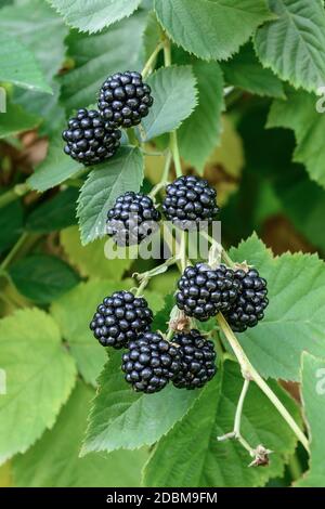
Prompt: Does the camera see the green leaf @ (225, 456) at a greater distance than the cluster of blackberries @ (152, 347)?
Response: yes

Prompt: Does the camera see the blackberry @ (248, 301) at a greater distance than pixel (11, 408)?
Response: no

Prompt: Estimate, in the real 3D scene, the distance from pixel (224, 362) to the green leaf @ (225, 456). Use centimeters.
Response: It's about 4.0 cm.

Prompt: How far is pixel (224, 362) from me, looking through this camera? Use centimeters.
Response: Estimated at 47.1 cm.

Prompt: Quick check: how far is pixel (288, 303) from the cluster of blackberries @ (152, 347)? Use centimeters.
Response: 7.6 cm or so.

Prompt: Depth estimate for pixel (178, 334), please. Use centimeters.
Response: Its depth is about 42.8 cm.

